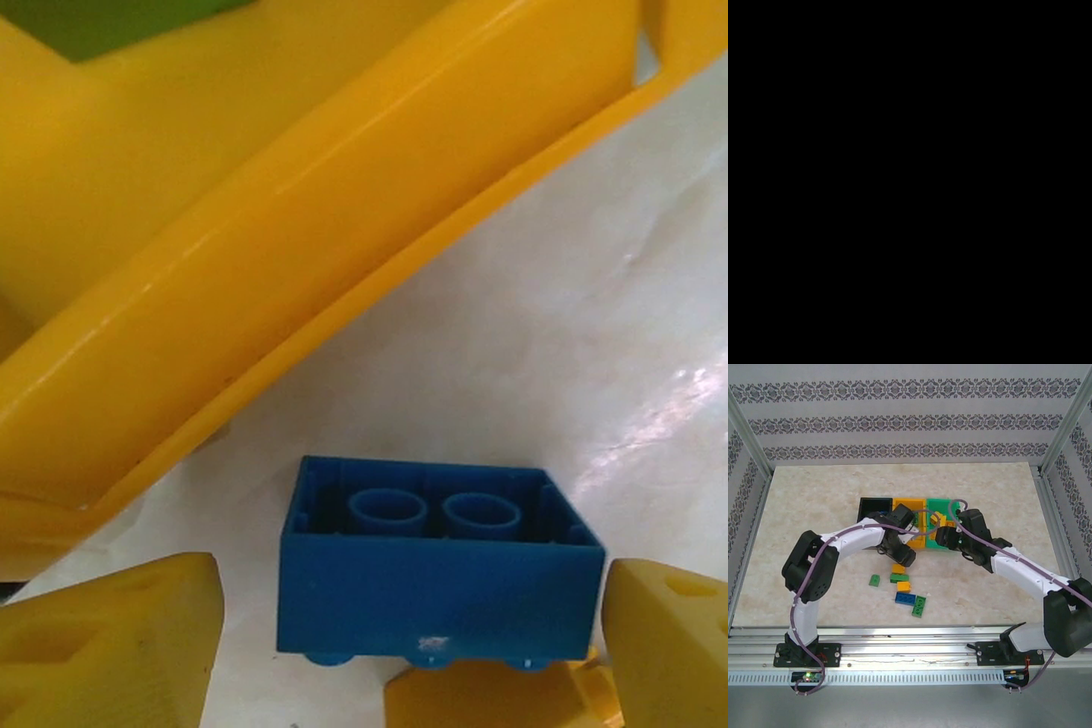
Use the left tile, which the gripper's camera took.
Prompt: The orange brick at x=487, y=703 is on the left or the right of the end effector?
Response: right

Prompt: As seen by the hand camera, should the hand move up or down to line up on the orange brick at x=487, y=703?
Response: down

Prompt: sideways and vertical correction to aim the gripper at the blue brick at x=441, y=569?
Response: 0.2 in to the right; 0.3 in up

